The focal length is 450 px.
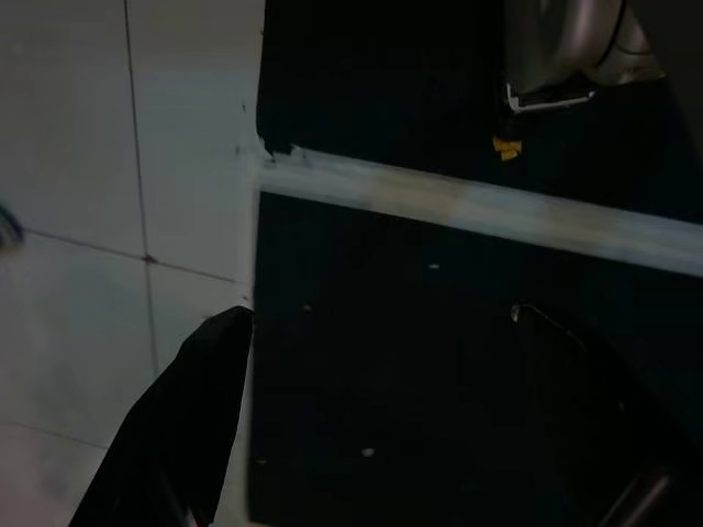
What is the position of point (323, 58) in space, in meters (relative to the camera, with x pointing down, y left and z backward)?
(-0.225, 0.035, -0.495)

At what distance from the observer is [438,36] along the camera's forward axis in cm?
45.8

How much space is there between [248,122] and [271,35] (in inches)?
4.17

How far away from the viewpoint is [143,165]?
0.624 meters

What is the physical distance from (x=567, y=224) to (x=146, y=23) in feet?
1.812

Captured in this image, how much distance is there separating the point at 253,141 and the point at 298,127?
2.55 inches

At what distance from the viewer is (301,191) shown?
59.0 cm

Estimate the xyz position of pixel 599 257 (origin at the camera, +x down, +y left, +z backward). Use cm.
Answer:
(-0.5, -30.2, -55.3)

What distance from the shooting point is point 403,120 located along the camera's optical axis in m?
0.510

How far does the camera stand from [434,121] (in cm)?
50.4

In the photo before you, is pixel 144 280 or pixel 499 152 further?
pixel 144 280

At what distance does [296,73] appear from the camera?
509 mm

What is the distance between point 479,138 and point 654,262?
26.9 centimetres

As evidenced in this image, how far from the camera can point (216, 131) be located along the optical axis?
0.569 m

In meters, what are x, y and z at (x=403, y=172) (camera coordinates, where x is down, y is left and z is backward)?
(-0.108, -0.059, -0.545)

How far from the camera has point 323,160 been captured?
0.558 m

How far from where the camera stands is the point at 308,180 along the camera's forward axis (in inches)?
22.76

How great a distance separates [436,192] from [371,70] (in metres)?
0.161

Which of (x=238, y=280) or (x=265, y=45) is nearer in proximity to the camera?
(x=265, y=45)

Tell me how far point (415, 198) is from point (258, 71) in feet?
0.782
